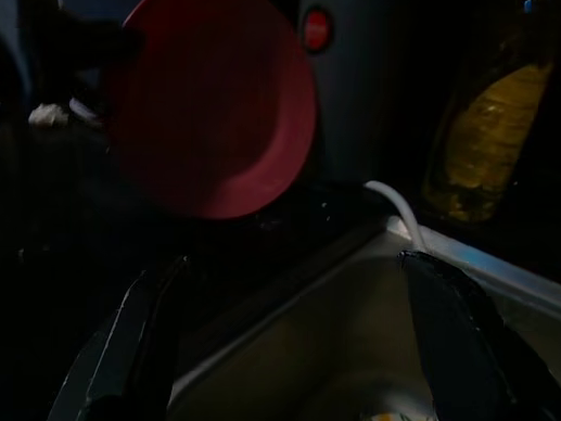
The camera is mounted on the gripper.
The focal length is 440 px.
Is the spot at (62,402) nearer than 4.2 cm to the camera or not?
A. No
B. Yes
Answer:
A. No
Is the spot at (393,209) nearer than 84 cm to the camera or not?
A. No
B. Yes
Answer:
B. Yes
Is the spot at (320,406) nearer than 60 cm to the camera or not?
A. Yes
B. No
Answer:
A. Yes
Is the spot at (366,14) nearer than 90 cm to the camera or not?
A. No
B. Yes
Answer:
B. Yes
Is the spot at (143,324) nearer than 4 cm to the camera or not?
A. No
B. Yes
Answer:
A. No
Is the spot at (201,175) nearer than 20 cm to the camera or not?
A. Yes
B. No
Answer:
B. No
